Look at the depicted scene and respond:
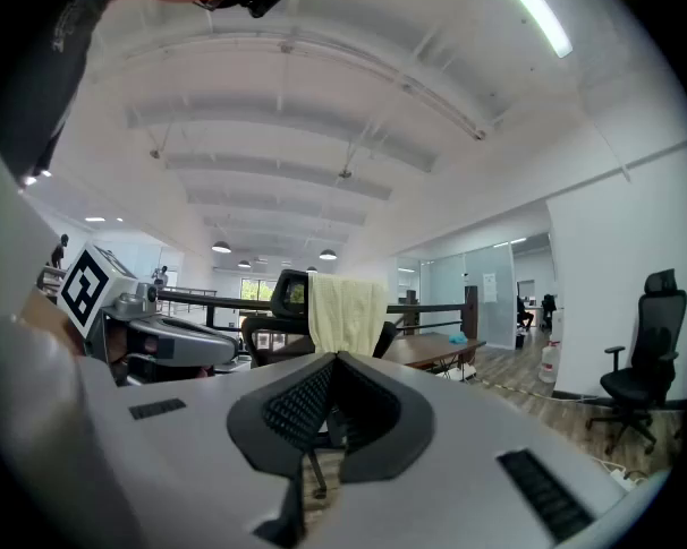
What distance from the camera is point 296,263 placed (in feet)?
20.127

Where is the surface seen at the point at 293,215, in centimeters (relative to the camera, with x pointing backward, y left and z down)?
(-467.2, 145.2, -170.0)

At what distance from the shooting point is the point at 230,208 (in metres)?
4.144

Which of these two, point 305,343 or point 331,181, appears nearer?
point 305,343

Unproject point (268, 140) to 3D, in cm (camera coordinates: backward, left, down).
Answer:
(-240.8, 132.5, -236.3)

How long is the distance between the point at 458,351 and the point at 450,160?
2.987 metres

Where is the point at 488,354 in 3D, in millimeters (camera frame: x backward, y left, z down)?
(-2553, -2756, 1546)

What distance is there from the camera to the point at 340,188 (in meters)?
3.672

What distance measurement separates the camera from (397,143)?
2.326 meters

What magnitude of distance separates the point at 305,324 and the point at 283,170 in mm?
3773

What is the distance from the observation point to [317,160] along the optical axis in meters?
2.955

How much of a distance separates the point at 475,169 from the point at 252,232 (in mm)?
5873

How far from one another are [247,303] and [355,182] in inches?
134.85

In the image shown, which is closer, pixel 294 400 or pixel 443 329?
pixel 294 400

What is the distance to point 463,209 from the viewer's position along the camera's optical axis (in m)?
2.226

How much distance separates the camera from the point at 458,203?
2296 millimetres

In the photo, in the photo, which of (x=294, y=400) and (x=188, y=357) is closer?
(x=294, y=400)

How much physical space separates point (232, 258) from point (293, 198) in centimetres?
337.4

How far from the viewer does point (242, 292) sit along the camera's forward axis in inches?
211.69

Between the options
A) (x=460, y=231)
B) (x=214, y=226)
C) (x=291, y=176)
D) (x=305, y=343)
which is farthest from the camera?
(x=214, y=226)

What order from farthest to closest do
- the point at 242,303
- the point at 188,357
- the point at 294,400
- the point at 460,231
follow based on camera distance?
the point at 460,231, the point at 242,303, the point at 188,357, the point at 294,400

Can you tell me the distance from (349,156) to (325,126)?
64.4 cm

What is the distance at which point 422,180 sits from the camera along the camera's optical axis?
3.043 metres
